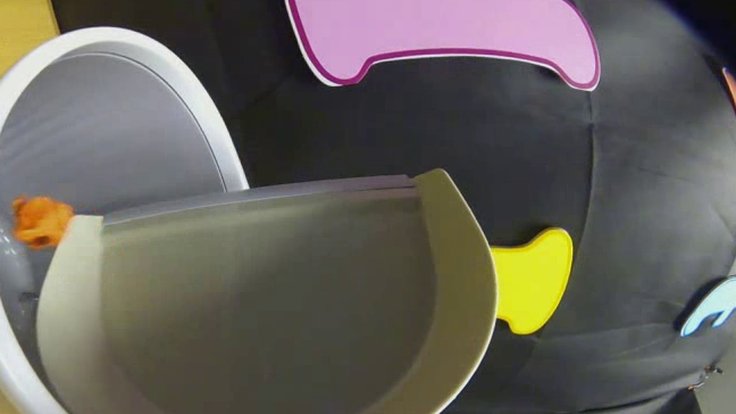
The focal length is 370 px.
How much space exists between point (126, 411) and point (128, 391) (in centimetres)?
1.7

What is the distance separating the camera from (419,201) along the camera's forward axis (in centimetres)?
19.1

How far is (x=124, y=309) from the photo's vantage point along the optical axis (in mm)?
141

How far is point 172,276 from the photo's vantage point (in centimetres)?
15.4

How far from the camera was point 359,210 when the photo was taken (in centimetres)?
18.2

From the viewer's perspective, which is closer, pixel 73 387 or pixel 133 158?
pixel 73 387

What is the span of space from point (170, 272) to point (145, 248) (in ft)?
0.07

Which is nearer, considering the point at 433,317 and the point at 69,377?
the point at 69,377

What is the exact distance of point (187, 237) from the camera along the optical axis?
0.16 metres

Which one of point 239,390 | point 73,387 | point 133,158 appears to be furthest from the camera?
point 133,158

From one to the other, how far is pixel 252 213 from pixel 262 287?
43 millimetres

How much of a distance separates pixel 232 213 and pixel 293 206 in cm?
3.1

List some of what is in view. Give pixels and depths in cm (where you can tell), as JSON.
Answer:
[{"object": "black cloth wall", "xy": [553, 215]}, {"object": "grey dustpan", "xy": [269, 317], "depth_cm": 15.0}]

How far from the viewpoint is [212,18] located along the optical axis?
1.379 ft

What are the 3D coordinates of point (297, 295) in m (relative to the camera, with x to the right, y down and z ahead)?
(-0.032, 0.045, 0.158)

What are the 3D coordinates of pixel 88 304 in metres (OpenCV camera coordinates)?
(-0.133, 0.048, 0.131)

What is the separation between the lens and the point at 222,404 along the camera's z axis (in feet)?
0.41

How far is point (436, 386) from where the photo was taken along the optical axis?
125mm
